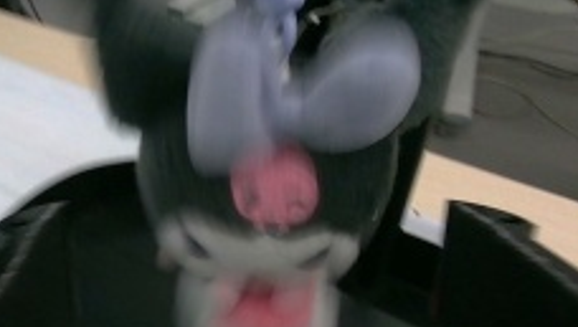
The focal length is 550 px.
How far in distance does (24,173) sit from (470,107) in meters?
1.426

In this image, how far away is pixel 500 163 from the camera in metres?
1.490

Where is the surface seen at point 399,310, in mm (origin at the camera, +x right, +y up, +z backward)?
(48, -66, -251)

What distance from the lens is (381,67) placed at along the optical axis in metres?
0.134

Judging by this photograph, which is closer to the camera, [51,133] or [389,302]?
[389,302]

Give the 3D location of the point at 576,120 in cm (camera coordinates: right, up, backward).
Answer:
(77.5, 11.1, -167.0)

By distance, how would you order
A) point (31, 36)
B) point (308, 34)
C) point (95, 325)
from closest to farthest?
1. point (95, 325)
2. point (31, 36)
3. point (308, 34)

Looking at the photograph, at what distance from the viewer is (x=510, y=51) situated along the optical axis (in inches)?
77.61

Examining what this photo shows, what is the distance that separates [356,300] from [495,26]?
205.0 cm

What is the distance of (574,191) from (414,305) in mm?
1322

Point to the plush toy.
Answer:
(257,219)

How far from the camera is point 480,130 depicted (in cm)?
160.3

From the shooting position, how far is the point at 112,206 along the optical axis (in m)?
0.277

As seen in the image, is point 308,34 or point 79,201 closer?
point 79,201

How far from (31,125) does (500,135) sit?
1441mm

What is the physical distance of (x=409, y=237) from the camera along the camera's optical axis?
244 mm

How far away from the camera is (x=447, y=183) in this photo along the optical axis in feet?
1.177

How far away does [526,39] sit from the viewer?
2044mm
